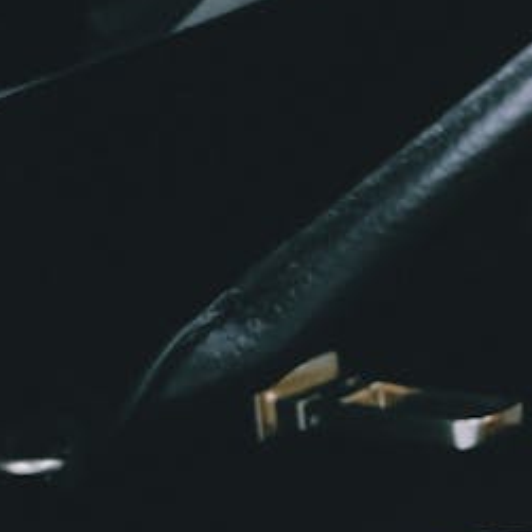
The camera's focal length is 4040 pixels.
From the lens, the bag's metal buckle at [380, 408] is about 64.9 centimetres away.
The camera is separated from the black leather handbag by 65.1 centimetres.
The Euclidean distance from the bag's metal buckle at [380, 408] to the spot at pixel [198, 232] measures 4.1 centimetres.
The estimated distance from the black leather handbag at [213, 244] to the spot at pixel [147, 170] is 1.9 centimetres.
